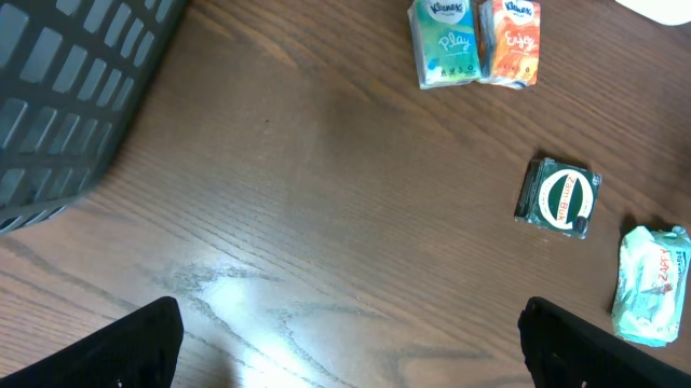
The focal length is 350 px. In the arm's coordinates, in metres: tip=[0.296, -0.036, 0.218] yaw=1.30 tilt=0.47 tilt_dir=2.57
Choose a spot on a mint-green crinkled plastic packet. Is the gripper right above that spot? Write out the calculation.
Mint-green crinkled plastic packet: pixel (653, 251)
Going straight down, the gripper lands at: (310, 228)
Offset right in the image ≈ 0.333 m
Offset up in the image ≈ -0.024 m
Image right, in the arm's axes = (cos(yaw), sin(yaw)) = (cos(1.30), sin(1.30)) = (0.267, 0.964)
Image up, in the arm's axes = (-sin(yaw), cos(yaw)) = (-0.964, 0.267)
Move = offset right × image right + offset up × image up = 0.333 × (0.267, 0.964) + (-0.024) × (-0.964, 0.267) = (0.112, 0.315) m
New position = tip + move = (0.296, -0.036) + (0.112, 0.315) = (0.408, 0.279) m
Length of the move = √(0.112² + 0.315²) = 0.334 m
Lined up (within 0.02 m)? 0.334 ≥ 0.02, so no
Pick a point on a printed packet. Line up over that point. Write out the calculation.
Printed packet: pixel (510, 16)
Going straight down, the gripper lands at: (310, 228)
Offset right in the image ≈ 0.169 m
Offset up in the image ≈ 0.187 m
Image right, in the arm's axes = (cos(yaw), sin(yaw)) = (cos(1.30), sin(1.30)) = (0.267, 0.964)
Image up, in the arm's axes = (-sin(yaw), cos(yaw)) = (-0.964, 0.267)
Move = offset right × image right + offset up × image up = 0.169 × (0.267, 0.964) + 0.187 × (-0.964, 0.267) = (-0.135, 0.213) m
New position = tip + move = (0.296, -0.036) + (-0.135, 0.213) = (0.161, 0.177) m
Length of the move = √((-0.135)² + 0.213²) = 0.252 m
Lined up before moving (within 0.02 m)? 0.252 ≥ 0.02, so no
